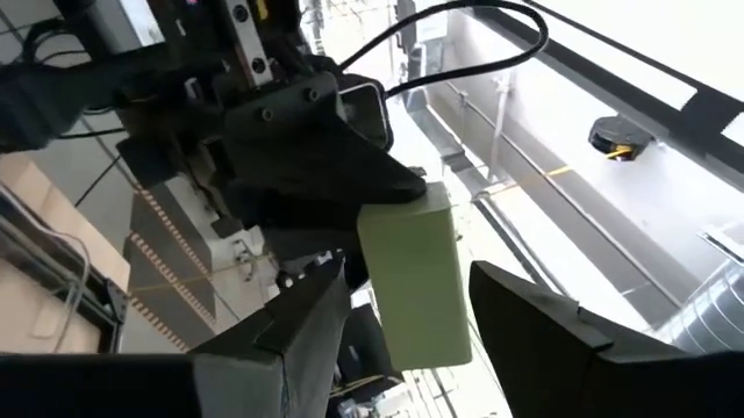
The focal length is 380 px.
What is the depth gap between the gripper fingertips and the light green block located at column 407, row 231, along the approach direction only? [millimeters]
About 12 mm along the axis.

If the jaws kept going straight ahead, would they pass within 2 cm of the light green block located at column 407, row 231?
Yep.

